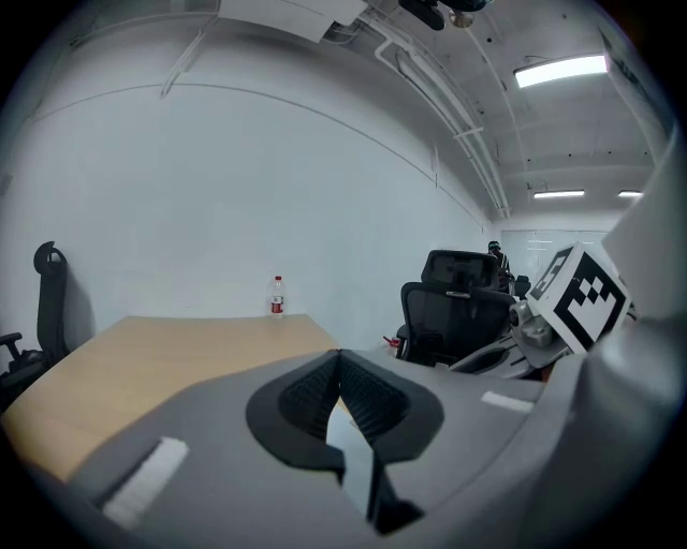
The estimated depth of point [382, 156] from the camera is 123cm.
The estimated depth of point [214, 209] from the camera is 66cm.
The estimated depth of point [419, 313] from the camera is 77cm.
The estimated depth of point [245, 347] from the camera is 51cm.
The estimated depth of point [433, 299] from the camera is 69cm.
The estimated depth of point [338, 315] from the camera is 110cm.
